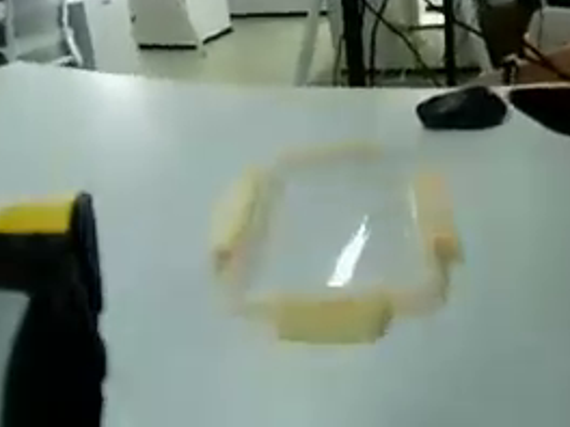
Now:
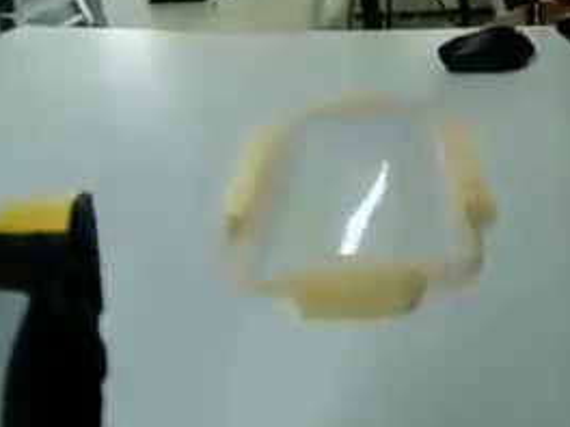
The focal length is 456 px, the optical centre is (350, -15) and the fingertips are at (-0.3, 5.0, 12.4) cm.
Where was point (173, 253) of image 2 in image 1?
[164, 279]
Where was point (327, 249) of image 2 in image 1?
[307, 280]
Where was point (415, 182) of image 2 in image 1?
[391, 223]
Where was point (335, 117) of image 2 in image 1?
[318, 164]
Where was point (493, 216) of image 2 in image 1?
[459, 255]
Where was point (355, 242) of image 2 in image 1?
[344, 276]
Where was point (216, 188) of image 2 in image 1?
[205, 223]
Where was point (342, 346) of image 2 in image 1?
[318, 364]
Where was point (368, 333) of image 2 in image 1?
[341, 355]
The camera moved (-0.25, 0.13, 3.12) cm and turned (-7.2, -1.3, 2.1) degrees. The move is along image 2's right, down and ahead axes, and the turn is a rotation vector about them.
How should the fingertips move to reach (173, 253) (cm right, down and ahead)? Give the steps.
Match in image 1: (164, 279)
Lens distortion: too large to triangulate
Depth ~ 23.5 cm
Right of the camera ~ -11.1 cm
Down from the camera ~ 16.9 cm
From the fingertips = (right, down, depth) - fingertips = (-11.1, 16.9, 23.5) - (-0.3, 5.0, 12.4) = (-10.8, 11.9, 11.1) cm
Would the fingertips close on that exact spot? no
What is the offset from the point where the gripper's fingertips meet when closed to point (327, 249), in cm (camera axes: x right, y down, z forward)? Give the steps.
Match in image 1: (307, 280)
Lens distortion: too large to triangulate
Depth ~ 23.5 cm
Right of the camera ~ -1.4 cm
Down from the camera ~ 15.5 cm
From the fingertips = (right, down, depth) - fingertips = (-1.4, 15.5, 23.5) - (-0.3, 5.0, 12.4) = (-1.1, 10.5, 11.1) cm
Would the fingertips close on that exact spot? no
